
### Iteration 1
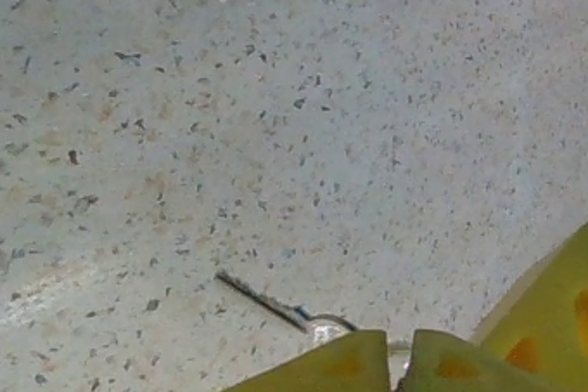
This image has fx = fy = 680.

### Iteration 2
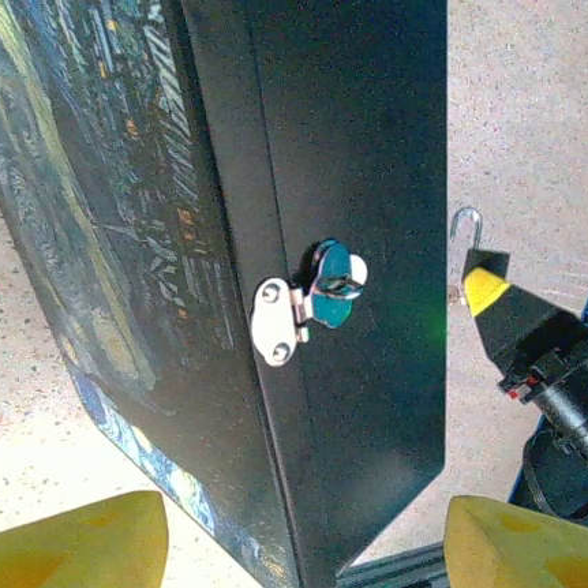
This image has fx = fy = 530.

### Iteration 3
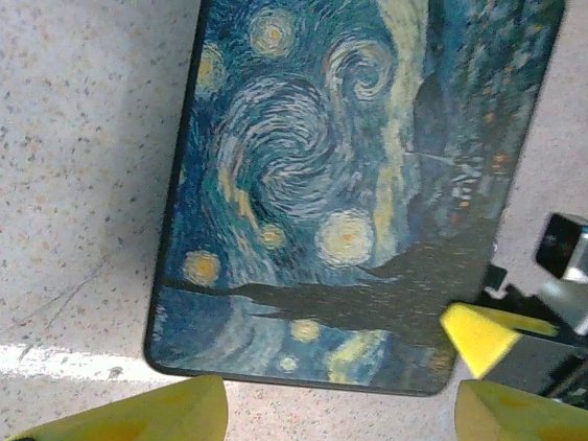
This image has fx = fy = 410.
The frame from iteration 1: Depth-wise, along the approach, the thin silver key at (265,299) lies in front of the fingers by ninety-five millimetres.
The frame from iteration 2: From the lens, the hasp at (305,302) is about one hundred twenty-nine millimetres away.
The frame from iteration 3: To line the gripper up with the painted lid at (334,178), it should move three millimetres to the left and twelve millimetres up.
